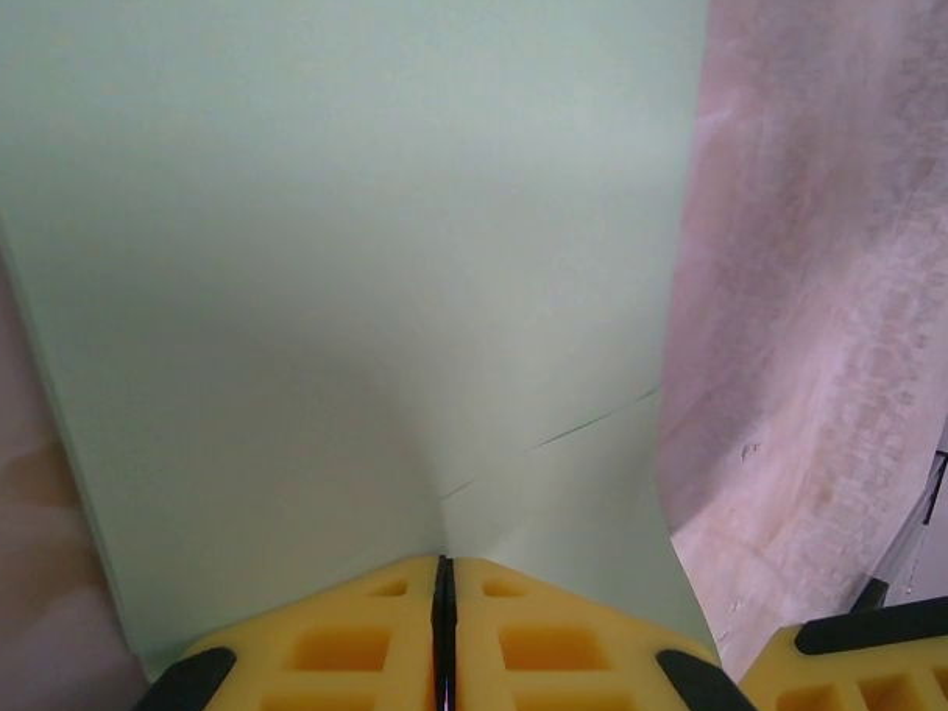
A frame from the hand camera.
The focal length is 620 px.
Does the paper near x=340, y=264 lie closer than 3 cm to the tips of the claw? Write 1 for yes and 0 for no.
0

